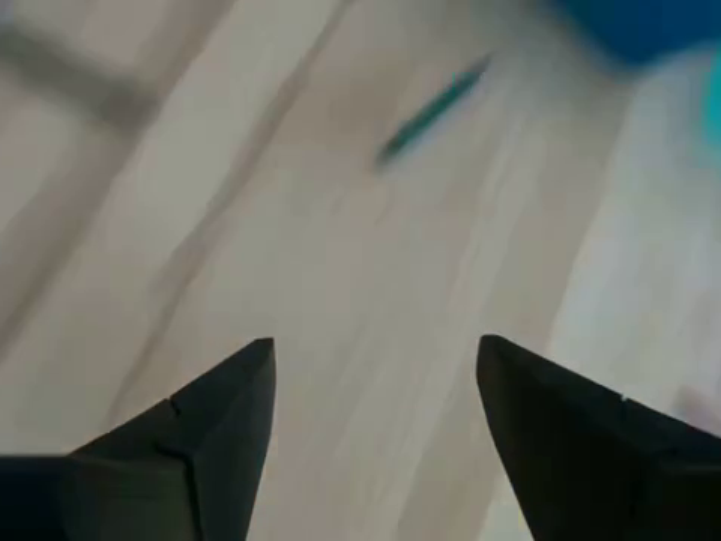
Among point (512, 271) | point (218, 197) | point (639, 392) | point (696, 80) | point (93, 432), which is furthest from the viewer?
point (696, 80)

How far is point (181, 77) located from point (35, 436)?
0.536ft

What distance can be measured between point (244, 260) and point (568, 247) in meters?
0.19

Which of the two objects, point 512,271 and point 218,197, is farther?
point 512,271

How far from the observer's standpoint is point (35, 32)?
0.19 meters

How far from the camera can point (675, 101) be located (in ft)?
1.12

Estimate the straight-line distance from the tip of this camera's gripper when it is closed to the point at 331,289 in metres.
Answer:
0.13

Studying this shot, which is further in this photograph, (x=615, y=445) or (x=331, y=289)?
(x=331, y=289)

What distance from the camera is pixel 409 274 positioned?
0.824 feet

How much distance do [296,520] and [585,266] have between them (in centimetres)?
21.4

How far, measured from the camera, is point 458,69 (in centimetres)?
27.5

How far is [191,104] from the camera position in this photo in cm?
21.6

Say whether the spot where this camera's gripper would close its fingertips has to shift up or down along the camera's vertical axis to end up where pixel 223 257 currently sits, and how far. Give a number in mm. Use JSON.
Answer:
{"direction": "up", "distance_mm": 25}

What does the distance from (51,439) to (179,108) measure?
0.15m

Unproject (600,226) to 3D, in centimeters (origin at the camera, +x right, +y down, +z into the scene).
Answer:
(14.5, -2.7, 30.5)

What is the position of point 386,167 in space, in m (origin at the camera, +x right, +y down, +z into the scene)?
(0.013, -0.053, 0.252)

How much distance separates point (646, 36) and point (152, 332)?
32.8cm

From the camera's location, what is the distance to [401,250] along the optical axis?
25.1 centimetres

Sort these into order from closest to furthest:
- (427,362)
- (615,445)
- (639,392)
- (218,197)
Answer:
(615,445), (218,197), (427,362), (639,392)

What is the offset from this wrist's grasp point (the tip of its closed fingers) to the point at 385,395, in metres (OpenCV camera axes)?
(0.009, 0.043, 0.130)

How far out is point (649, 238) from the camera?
320 mm

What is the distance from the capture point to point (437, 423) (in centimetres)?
24.9

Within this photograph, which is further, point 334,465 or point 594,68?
point 594,68

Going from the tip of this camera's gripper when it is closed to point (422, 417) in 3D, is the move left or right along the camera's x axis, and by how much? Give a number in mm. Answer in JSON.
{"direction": "right", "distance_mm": 28}

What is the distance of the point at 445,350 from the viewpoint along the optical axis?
255mm

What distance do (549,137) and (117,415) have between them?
27.3 cm

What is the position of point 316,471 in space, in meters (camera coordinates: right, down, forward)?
(-0.021, 0.093, 0.223)
